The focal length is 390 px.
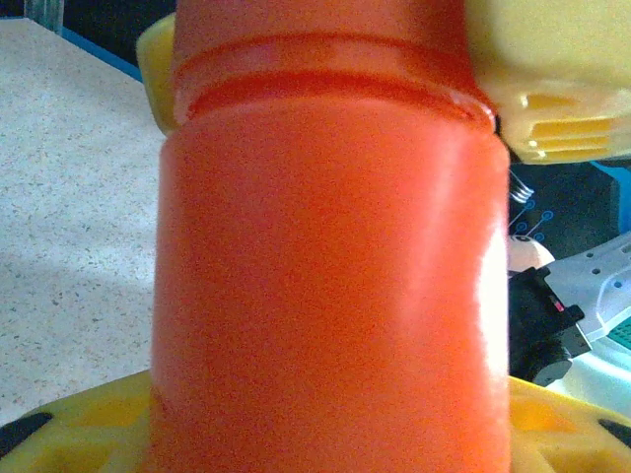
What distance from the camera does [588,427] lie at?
0.056m

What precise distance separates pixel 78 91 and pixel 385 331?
1.985 feet

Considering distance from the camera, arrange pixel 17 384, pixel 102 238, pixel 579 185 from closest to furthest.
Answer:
pixel 17 384 < pixel 102 238 < pixel 579 185

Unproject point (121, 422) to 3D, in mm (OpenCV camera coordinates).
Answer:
(-32, 31, 63)

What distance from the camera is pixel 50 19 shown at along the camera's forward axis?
615mm

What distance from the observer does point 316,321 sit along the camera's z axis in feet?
0.142

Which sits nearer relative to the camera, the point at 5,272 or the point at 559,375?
the point at 5,272

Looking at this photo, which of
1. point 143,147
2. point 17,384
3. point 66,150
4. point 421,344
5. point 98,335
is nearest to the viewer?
point 421,344

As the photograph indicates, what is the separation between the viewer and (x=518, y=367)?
34.1cm

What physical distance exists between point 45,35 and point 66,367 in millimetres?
556

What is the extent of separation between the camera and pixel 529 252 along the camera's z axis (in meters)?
0.570

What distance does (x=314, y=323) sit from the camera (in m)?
0.043

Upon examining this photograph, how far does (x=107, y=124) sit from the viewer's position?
486 millimetres

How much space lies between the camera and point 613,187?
22.50 inches

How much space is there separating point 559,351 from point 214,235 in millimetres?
374

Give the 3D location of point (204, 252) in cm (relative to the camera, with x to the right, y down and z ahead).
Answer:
(-1.3, 0.2, 4.6)

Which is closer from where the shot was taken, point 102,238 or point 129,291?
point 129,291

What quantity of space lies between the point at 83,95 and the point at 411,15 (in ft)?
1.936

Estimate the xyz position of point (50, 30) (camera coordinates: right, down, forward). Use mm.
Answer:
(-432, -336, 620)

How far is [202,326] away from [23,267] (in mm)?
335

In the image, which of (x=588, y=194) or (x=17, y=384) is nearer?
(x=17, y=384)

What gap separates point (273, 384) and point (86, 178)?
435mm

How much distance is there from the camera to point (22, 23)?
22.53 inches
